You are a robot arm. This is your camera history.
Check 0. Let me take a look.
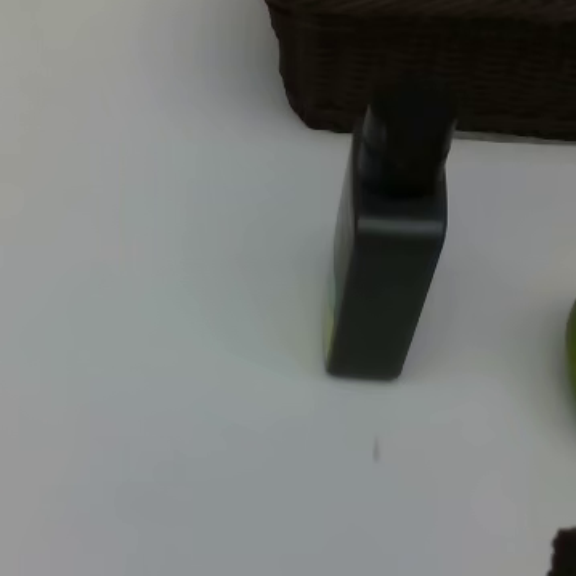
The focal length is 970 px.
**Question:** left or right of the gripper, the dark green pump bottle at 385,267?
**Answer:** right

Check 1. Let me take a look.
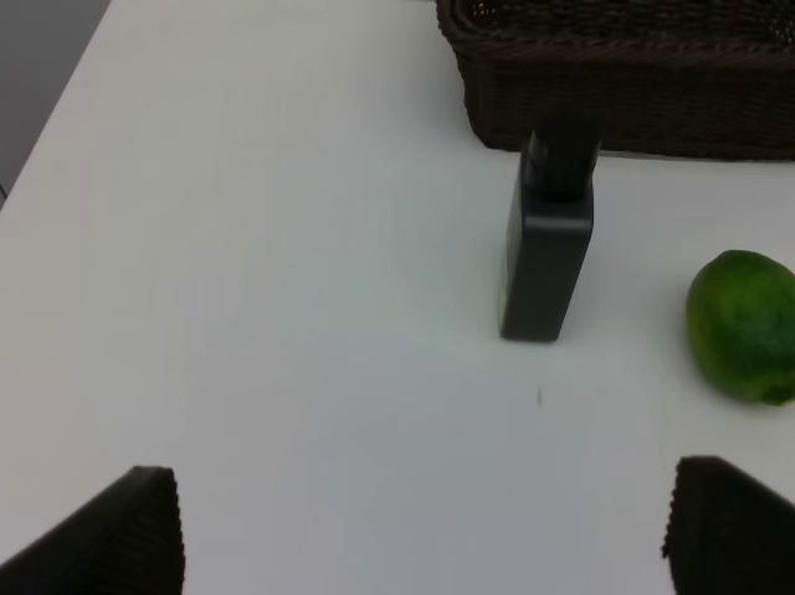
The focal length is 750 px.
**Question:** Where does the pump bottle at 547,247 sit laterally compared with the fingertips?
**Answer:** 66 mm right

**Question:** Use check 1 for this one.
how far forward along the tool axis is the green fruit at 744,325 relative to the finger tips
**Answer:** 244 mm

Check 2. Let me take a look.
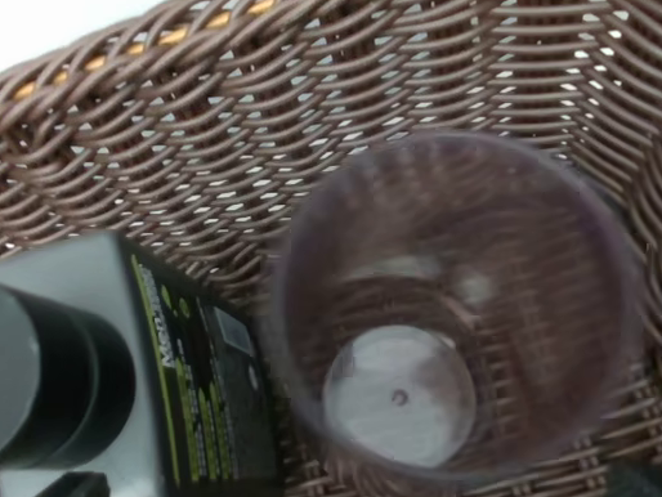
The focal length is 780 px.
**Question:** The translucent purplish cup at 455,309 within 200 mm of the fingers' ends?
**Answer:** yes

